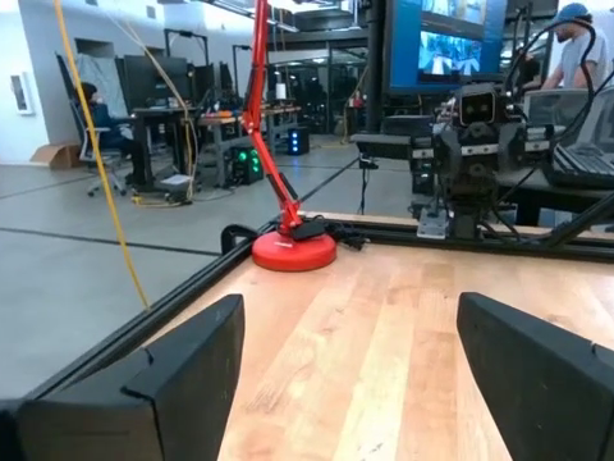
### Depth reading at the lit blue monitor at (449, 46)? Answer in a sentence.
The lit blue monitor at (449, 46) is at a depth of 1.26 metres.

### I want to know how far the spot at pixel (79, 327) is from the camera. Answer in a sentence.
In camera coordinates, the spot at pixel (79, 327) has a depth of 2.00 metres.

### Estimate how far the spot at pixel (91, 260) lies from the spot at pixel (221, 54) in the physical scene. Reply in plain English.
Straight-line distance, the spot at pixel (221, 54) to the spot at pixel (91, 260): 3.94 metres.

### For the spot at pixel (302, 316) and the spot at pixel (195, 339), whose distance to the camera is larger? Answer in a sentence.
In this photo, of the spot at pixel (302, 316) and the spot at pixel (195, 339), the more distant one is the spot at pixel (302, 316).

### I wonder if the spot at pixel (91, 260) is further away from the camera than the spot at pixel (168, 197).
no

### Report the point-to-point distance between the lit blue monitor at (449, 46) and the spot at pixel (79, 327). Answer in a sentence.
The spot at pixel (79, 327) lies at a distance from the lit blue monitor at (449, 46) of about 1.99 metres.

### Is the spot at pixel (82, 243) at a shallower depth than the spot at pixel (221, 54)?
yes

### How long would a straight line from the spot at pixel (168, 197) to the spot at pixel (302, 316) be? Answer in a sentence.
The spot at pixel (168, 197) and the spot at pixel (302, 316) are 3.98 metres apart.

